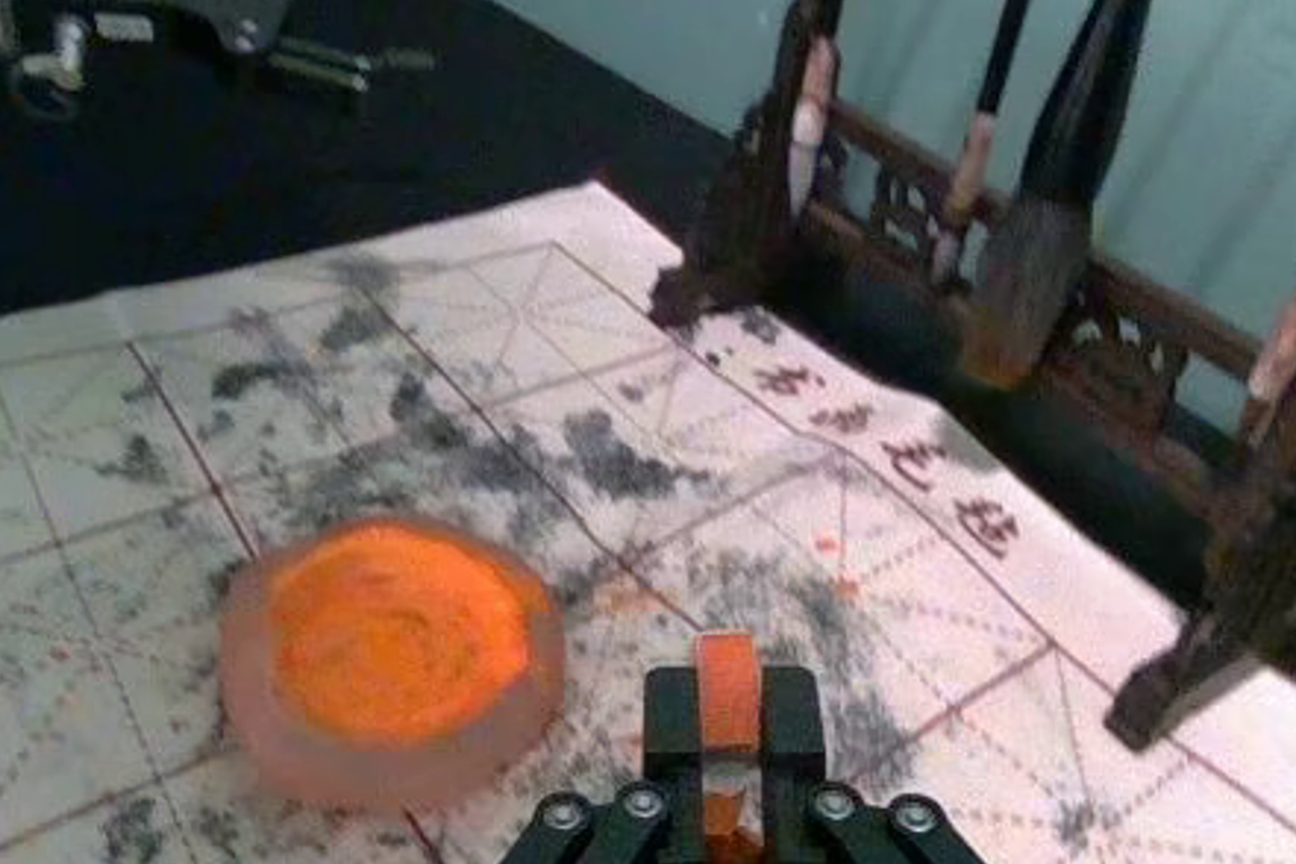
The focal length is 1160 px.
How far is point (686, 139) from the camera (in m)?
0.678
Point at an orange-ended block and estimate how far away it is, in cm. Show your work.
Pixel: (724, 653)
Edges: (728, 633), (728, 750)
Span in pixels = 750 - 633 = 117 px
Actual span: about 1.5 cm
Depth = focal length * actual span / span in pixels = 1160 * 1.5 / 117 = 14.9 cm
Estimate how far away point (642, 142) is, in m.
0.669
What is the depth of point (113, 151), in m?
0.587
